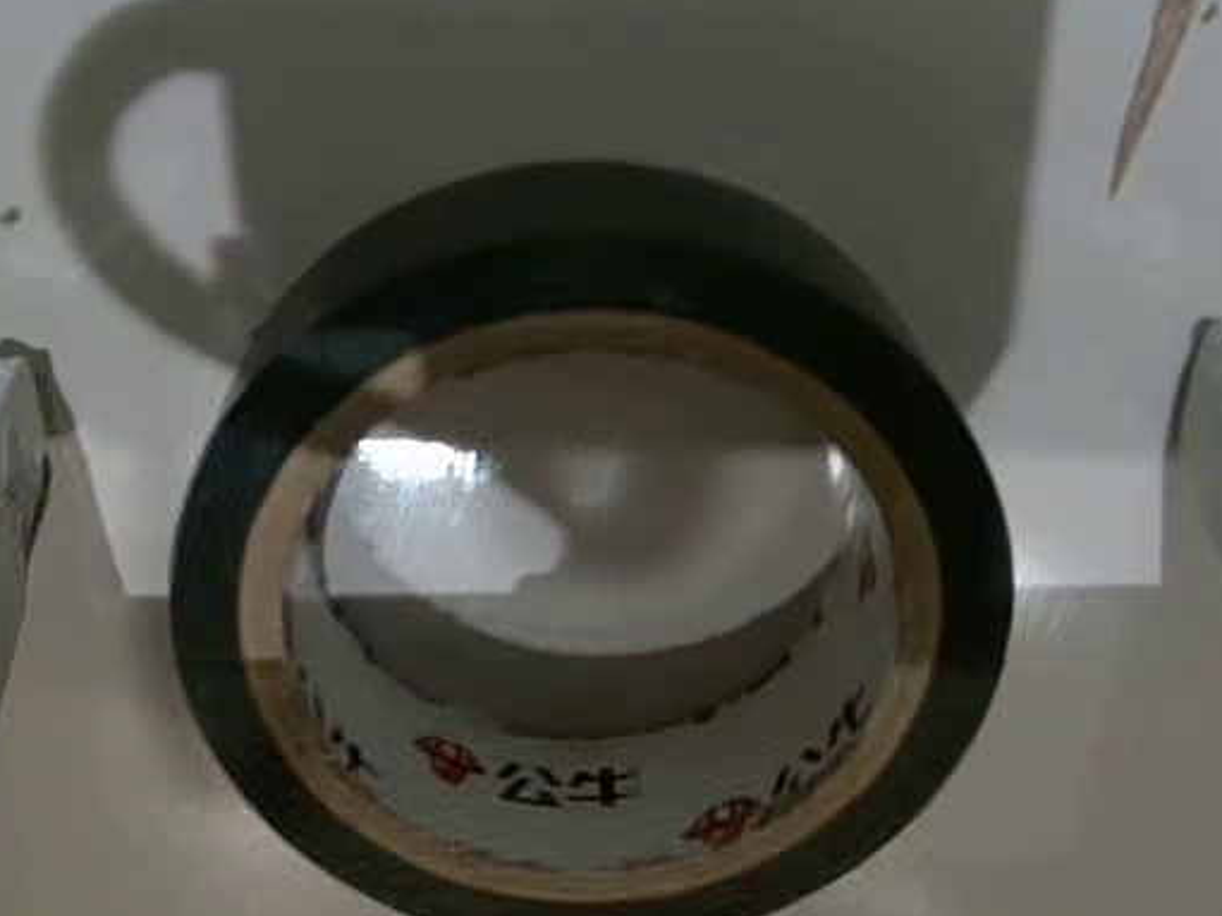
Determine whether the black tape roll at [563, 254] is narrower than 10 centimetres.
Yes.

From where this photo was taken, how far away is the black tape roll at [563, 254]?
It's roughly 11.7 centimetres from the lens.

